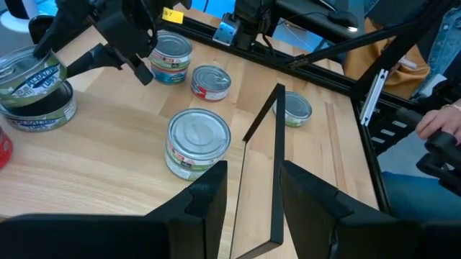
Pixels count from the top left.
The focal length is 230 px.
Question: Sorting detections by x ascending, would the tin at (40, 117) come before or after an object sitting exactly at the image centre?
Answer: Before

Question: If the image centre were the origin and the x-axis pointed right, would the tin at (40, 117)'s x value be negative or positive?
Answer: Negative

